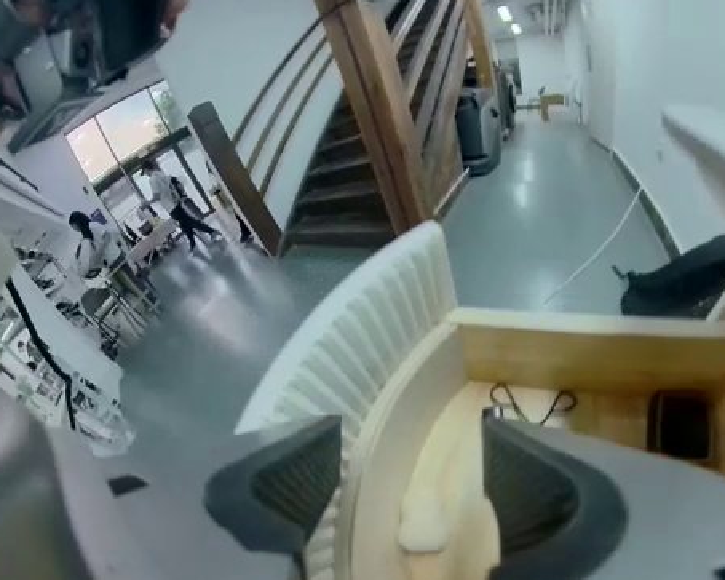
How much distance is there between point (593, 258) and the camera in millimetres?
842

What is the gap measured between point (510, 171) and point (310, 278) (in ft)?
6.194

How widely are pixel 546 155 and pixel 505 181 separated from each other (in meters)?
0.806

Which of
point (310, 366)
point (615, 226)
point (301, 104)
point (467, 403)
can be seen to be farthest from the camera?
point (301, 104)

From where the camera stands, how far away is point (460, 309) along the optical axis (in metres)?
0.189

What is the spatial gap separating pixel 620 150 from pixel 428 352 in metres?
2.683

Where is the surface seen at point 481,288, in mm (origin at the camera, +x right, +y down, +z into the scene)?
(547, -10, 1024)

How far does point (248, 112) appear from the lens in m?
1.654

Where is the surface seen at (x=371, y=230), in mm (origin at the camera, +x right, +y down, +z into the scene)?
(48, -361, 1463)

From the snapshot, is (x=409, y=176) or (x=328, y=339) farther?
(x=409, y=176)

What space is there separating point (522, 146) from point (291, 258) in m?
2.718

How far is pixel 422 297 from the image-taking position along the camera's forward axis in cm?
16.8

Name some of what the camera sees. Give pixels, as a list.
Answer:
- dark box (682, 427)
- black cord (553, 406)

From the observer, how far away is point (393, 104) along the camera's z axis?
75.2 centimetres

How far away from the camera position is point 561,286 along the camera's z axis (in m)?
0.830

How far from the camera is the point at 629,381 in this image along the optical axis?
120 mm

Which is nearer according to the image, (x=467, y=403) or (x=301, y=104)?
(x=467, y=403)

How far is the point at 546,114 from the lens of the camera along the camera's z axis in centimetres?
287.5
